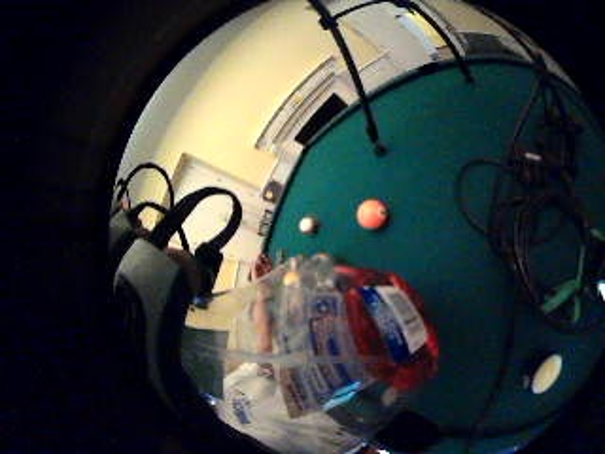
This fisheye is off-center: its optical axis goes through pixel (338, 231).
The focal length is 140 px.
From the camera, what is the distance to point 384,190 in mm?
318

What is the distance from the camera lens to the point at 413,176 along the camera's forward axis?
268 mm

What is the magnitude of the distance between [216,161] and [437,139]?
3.158 meters

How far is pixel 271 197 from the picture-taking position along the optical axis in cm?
242.4

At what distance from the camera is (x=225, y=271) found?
82.96 inches

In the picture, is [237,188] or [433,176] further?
[237,188]

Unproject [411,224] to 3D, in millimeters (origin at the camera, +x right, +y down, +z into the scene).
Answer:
(130, -15, 240)

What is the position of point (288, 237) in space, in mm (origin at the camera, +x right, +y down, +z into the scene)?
(-252, 26, 694)

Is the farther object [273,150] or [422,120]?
[273,150]

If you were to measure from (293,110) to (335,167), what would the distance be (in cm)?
249.0

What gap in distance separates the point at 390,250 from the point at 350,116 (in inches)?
37.38

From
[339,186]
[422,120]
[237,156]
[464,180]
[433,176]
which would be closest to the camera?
[464,180]

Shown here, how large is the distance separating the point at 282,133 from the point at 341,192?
8.565 ft

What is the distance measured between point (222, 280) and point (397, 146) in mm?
3060

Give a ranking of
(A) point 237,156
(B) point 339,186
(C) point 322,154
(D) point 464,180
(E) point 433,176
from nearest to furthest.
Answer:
(D) point 464,180
(E) point 433,176
(B) point 339,186
(C) point 322,154
(A) point 237,156

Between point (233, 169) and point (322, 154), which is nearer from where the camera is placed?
point (322, 154)

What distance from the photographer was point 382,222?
263mm

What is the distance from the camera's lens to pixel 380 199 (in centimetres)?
31.8

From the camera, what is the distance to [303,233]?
1.861 feet

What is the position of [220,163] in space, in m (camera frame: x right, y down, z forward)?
(-2.167, -1.259, 1.939)

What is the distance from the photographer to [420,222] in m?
0.226

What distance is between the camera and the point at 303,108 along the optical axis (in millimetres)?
2004

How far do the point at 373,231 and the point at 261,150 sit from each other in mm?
2816
